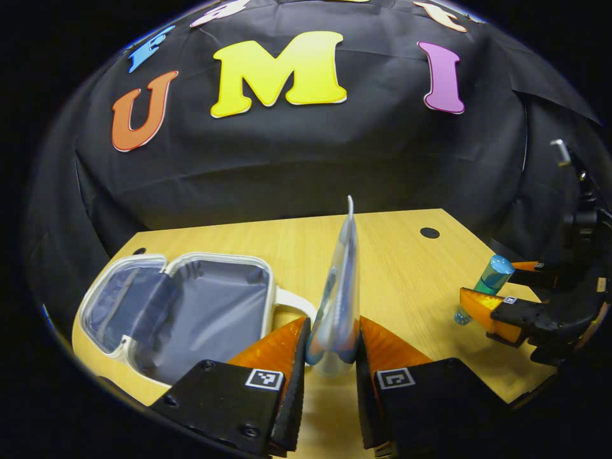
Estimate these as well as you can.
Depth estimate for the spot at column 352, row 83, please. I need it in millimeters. 368 millimeters
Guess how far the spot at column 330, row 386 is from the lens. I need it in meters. 0.183 meters
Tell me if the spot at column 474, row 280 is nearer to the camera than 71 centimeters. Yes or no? yes
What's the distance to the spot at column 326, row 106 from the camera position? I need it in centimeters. 41.0 centimeters
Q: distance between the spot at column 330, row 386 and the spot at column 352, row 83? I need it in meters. 0.662 meters
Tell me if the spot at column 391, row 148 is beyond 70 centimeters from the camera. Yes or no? no
